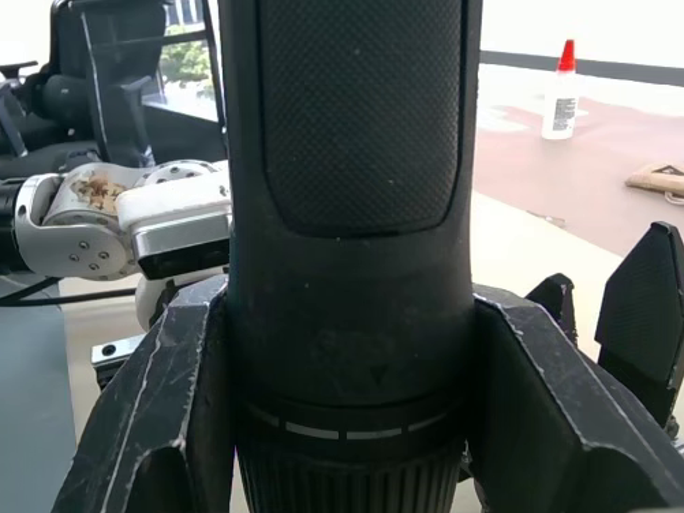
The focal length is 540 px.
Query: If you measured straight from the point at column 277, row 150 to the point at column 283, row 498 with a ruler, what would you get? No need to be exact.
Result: 5 cm.
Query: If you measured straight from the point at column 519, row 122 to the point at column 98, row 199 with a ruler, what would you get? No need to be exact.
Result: 61 cm.
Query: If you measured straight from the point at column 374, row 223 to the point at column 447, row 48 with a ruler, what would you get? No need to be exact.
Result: 2 cm.
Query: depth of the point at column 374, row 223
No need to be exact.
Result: 6 cm.
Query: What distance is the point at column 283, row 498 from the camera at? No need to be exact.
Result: 8 cm.
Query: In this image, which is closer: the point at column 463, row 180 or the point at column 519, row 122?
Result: The point at column 463, row 180.
